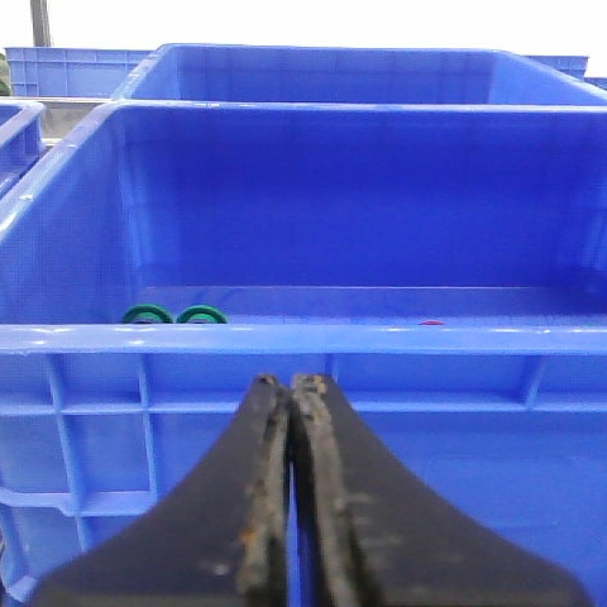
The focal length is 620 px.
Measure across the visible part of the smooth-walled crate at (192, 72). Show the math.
Actual span ≈ 43.7 cm
Opposite edges: (133, 71), (577, 80)
Span in pixels = √((577 − 133)² + (80 − 71)²) = 444 px
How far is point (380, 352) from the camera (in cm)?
19.8
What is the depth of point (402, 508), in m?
0.07
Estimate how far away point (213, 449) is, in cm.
9.0
